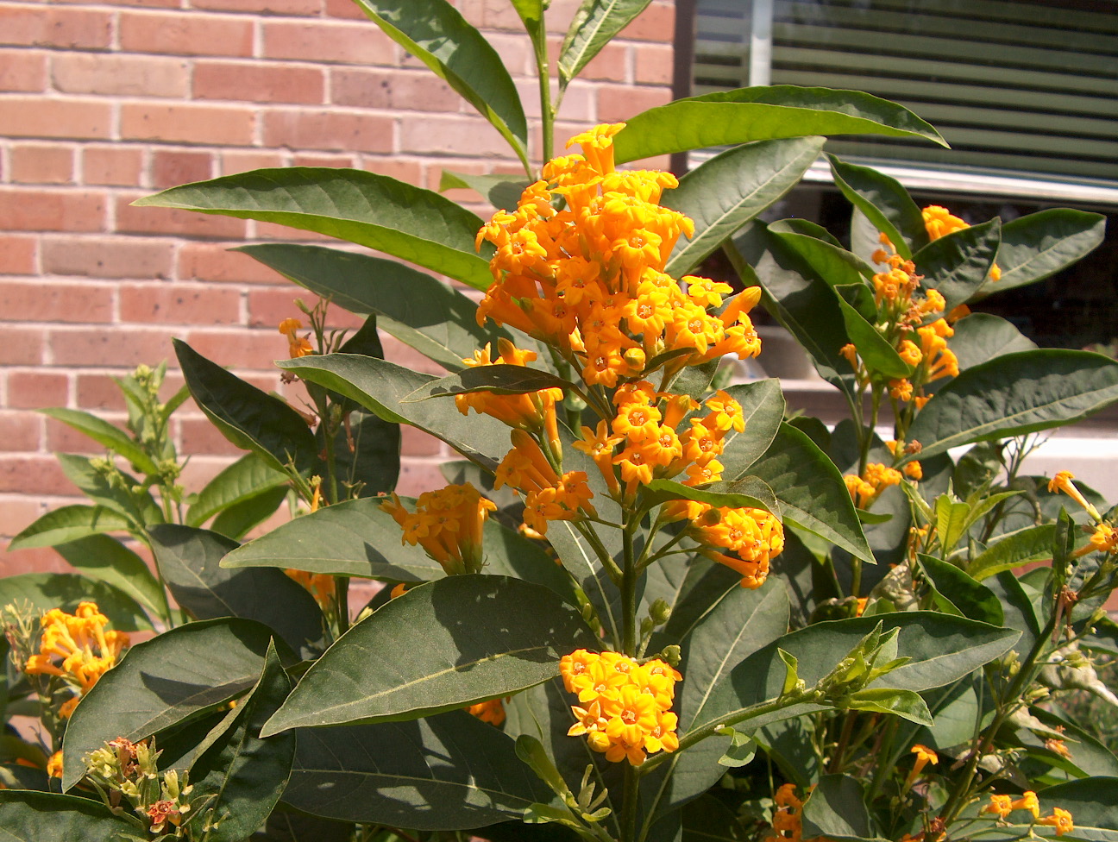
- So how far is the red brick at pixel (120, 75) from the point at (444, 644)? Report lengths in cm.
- 124.7 centimetres.
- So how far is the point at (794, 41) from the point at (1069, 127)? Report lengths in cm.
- 56.9 centimetres.
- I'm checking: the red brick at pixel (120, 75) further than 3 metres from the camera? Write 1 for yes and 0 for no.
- 0
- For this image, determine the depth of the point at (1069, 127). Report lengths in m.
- 2.011 metres.
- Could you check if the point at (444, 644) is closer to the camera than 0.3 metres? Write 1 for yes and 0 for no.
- 0
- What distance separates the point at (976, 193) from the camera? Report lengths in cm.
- 195.4 centimetres.
